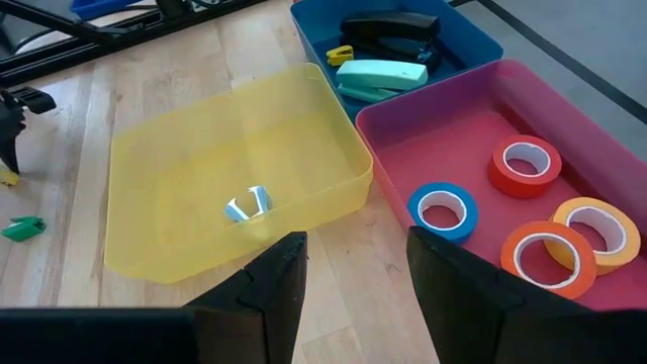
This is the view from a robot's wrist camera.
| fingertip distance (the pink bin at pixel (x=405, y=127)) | 0.284 metres |
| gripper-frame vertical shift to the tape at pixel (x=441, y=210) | down by 0.082 metres |
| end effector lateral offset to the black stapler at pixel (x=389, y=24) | right by 0.074 metres |
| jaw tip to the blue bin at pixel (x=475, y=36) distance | 0.372 metres |
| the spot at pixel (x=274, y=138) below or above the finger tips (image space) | above |
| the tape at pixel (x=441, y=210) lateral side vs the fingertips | right |
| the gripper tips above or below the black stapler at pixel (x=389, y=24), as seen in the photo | below |
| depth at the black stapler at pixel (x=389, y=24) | 0.429 metres |
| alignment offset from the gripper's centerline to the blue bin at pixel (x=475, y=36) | right by 0.166 metres and up by 0.084 metres |
